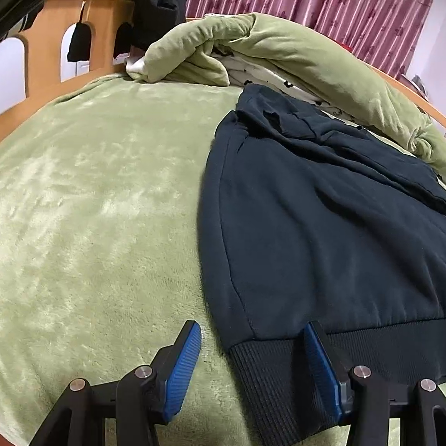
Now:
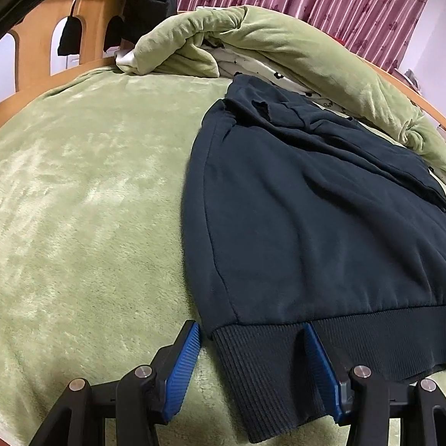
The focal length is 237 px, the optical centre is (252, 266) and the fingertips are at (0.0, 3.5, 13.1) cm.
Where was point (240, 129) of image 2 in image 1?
[252, 140]
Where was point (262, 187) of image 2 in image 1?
[275, 200]
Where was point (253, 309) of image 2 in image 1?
[269, 324]
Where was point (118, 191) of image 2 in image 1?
[133, 204]
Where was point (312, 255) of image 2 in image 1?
[324, 268]
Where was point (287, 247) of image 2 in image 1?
[300, 261]
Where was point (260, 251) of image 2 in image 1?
[275, 267]
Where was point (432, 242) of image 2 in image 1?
[439, 254]
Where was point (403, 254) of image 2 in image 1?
[411, 266]
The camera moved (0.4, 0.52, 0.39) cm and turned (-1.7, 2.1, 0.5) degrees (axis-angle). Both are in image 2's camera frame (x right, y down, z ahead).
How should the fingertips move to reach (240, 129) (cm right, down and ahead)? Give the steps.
Same point in image 1: (252, 140)
Lens distortion: too large to triangulate
Estimated depth ≈ 24.5 cm
Right of the camera ≈ -1.4 cm
Down from the camera ≈ -16.3 cm
Offset = (right, down, depth) - fingertips = (-1.4, -16.3, 24.5) - (0.0, 3.5, 13.1) = (-1.4, -19.8, 11.4) cm
Between the fingers? no
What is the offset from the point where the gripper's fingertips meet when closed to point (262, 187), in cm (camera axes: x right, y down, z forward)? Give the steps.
Same point in image 1: (275, 200)
Lens distortion: small
With the camera's turn undone = (275, 200) rotated by (1.7, -2.1, -0.5) degrees = (266, 192)
Parallax in y = 192 - 187 = 5 px, too small to triangulate
Estimated depth ≈ 18.2 cm
Right of the camera ≈ 0.8 cm
Down from the camera ≈ -6.3 cm
Offset = (right, down, depth) - fingertips = (0.8, -6.3, 18.2) - (0.0, 3.5, 13.1) = (0.8, -9.8, 5.1) cm
Between the fingers? no
